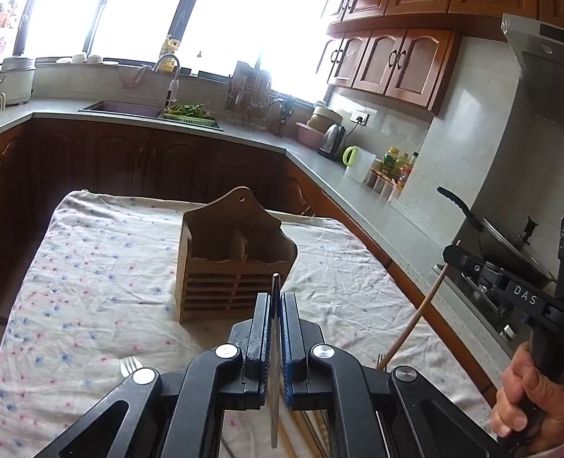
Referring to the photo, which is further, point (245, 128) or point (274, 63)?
point (274, 63)

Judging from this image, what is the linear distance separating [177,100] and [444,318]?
5.828ft

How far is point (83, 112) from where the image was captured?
94.9 cm

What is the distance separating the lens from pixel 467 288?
2.056 ft

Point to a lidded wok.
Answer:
[507,247]

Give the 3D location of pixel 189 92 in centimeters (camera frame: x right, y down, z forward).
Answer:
(-59.4, -89.8, 151.6)

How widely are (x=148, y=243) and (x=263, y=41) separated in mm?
1880

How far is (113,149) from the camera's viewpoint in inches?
42.82

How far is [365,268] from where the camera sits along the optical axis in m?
0.655

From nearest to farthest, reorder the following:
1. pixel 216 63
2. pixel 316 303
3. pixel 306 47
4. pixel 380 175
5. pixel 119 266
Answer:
pixel 119 266, pixel 316 303, pixel 380 175, pixel 216 63, pixel 306 47

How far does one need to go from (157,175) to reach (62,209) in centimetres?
86.7

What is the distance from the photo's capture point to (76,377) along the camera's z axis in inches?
7.93

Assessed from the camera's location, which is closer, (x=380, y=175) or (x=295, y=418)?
(x=295, y=418)

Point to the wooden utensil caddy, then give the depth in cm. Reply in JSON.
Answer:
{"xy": [236, 264], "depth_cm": 32.1}

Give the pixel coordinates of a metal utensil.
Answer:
(275, 364)

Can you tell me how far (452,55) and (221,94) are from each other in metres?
1.396

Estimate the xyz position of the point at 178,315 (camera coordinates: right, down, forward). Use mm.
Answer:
(-147, 123, 348)

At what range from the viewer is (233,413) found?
9.90 inches

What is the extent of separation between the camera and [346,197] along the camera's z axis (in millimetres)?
963

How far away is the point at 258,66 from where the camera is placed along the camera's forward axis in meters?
1.707
